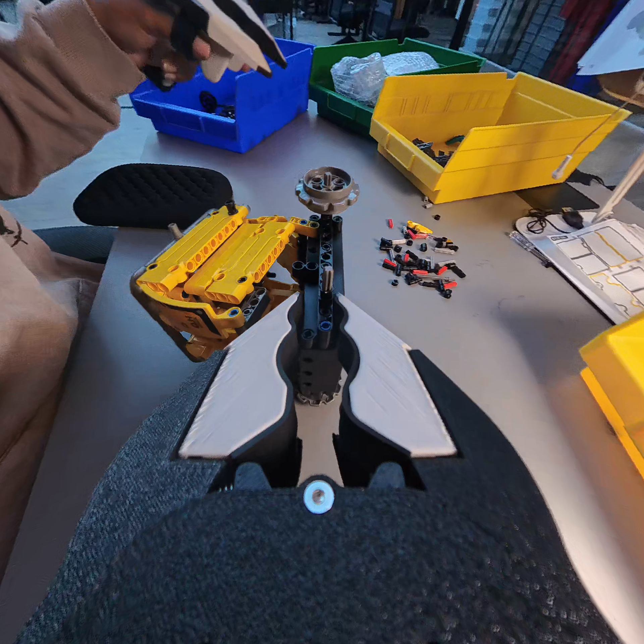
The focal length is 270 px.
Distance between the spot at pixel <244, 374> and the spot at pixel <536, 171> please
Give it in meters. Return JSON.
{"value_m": 0.541}

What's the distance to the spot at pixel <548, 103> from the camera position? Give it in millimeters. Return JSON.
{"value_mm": 457}

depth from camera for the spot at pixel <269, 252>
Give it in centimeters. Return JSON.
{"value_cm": 16.1}

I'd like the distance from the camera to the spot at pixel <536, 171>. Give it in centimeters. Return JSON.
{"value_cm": 41.3}

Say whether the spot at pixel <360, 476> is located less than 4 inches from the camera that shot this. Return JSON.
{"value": false}

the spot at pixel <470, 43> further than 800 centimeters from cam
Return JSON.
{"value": false}

